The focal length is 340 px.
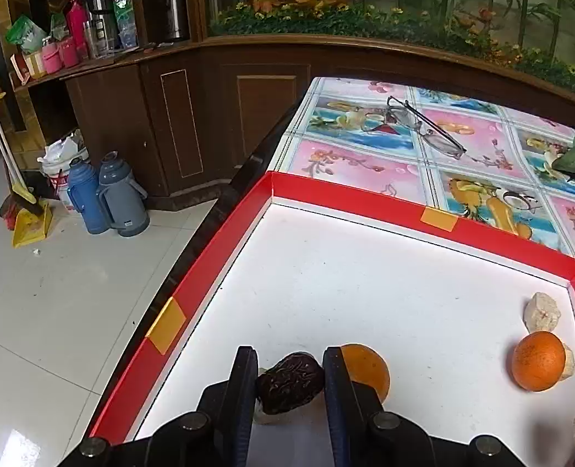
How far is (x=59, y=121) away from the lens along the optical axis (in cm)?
140.4

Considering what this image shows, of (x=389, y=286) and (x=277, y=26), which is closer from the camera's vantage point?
(x=389, y=286)

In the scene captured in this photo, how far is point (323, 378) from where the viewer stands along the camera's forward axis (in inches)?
4.42

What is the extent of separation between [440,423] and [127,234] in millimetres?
1423

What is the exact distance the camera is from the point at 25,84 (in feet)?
3.605

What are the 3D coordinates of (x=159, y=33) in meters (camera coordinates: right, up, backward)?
(-0.498, 0.803, -1.105)

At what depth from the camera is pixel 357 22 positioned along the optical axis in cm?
97.8

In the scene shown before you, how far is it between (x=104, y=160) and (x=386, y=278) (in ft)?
4.284

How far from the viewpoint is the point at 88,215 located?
1291 millimetres

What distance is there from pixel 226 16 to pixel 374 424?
132.0cm

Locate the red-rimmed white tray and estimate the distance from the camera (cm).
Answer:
(437, 219), 21.0 cm

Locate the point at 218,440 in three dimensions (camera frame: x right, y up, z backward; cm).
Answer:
(-1.7, -4.9, -6.9)

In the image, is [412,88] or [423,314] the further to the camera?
[412,88]

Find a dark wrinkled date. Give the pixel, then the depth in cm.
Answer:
(291,382), 10.9 cm

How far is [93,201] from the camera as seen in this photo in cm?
125.8

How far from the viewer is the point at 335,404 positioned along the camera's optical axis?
85 millimetres

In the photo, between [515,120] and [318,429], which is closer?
[318,429]

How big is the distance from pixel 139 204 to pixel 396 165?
1236mm

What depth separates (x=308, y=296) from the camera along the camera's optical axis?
0.608 feet
